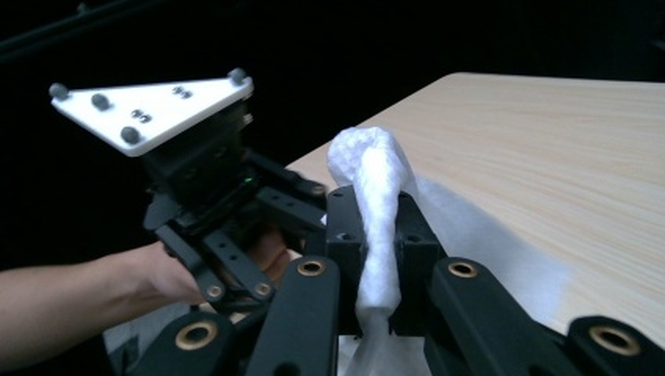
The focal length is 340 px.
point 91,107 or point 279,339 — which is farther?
point 91,107

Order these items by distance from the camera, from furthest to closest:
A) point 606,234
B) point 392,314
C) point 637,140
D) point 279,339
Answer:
point 637,140, point 606,234, point 392,314, point 279,339

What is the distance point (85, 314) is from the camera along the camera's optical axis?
0.273 metres

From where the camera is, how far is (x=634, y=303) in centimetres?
22.5

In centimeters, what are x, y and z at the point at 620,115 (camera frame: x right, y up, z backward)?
(33.7, 8.5, -39.6)

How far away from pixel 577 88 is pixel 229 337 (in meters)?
0.586

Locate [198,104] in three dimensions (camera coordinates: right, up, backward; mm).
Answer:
(-62, 39, -157)

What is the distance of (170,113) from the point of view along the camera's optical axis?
153mm

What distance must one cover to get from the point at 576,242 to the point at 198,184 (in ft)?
0.957

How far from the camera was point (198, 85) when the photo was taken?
6.50 inches

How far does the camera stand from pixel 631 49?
111.1 cm

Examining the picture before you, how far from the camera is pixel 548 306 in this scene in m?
0.242

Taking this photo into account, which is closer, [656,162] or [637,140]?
[656,162]

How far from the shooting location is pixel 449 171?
16.57 inches

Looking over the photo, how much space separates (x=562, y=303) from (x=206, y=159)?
256 mm

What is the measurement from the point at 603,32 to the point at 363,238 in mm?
1498

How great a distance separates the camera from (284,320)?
0.055 m

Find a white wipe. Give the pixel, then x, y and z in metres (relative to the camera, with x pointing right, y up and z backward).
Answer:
(375, 212), at (0.011, -0.006, -0.088)
